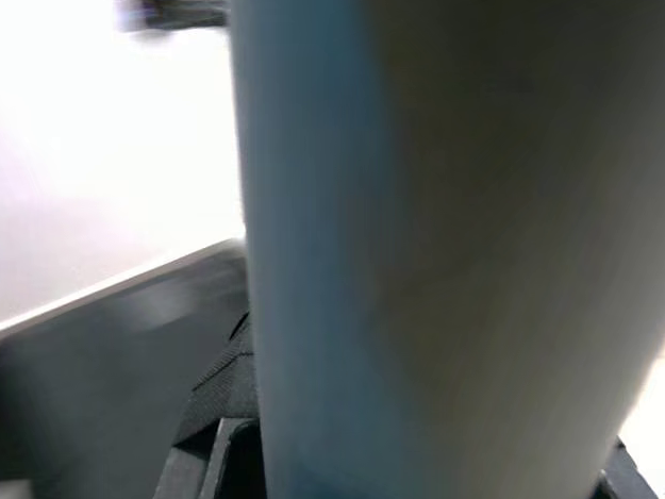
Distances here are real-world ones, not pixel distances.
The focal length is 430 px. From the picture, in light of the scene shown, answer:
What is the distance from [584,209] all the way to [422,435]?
1.41 inches

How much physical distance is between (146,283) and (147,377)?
0.339 ft

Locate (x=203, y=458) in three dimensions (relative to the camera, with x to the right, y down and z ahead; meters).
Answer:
(-0.020, 0.032, 0.067)

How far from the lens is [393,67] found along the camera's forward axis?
4.2 cm

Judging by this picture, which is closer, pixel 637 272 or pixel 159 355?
pixel 637 272

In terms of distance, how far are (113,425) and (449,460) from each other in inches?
9.66

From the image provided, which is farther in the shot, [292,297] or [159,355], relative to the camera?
[159,355]

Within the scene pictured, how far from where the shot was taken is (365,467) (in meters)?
0.063

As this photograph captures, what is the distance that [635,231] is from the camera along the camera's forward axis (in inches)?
1.95

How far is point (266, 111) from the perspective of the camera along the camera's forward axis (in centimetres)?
4.9

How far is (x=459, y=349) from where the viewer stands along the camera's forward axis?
5.2 centimetres

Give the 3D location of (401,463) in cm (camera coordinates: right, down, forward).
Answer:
(1.0, 3.0, 6.1)

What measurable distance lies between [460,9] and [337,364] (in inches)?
1.69

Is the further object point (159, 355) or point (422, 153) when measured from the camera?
point (159, 355)

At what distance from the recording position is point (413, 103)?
0.140ft

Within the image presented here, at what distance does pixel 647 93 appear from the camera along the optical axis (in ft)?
0.142

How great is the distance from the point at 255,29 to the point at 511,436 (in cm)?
6.0

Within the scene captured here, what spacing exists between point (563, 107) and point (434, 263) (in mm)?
20

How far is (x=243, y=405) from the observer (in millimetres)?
71

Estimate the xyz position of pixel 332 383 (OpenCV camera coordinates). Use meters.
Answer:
(0.000, 0.018, 0.059)

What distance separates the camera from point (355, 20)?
0.136 feet
